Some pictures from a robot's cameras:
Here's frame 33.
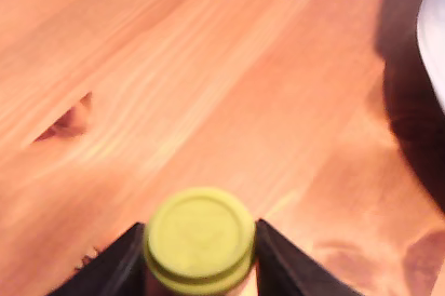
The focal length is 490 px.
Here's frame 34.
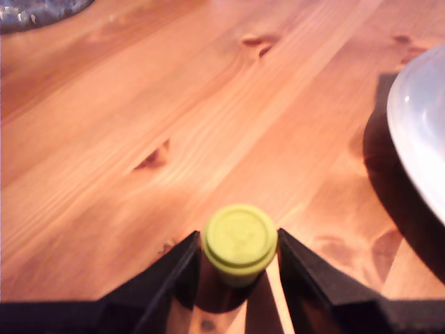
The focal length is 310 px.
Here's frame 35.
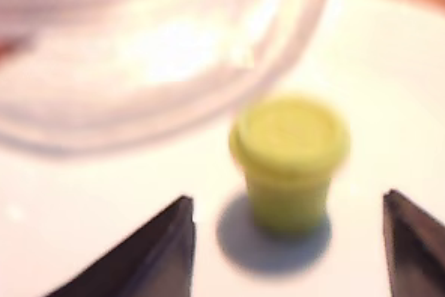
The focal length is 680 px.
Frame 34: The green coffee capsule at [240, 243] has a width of 3.1 cm.
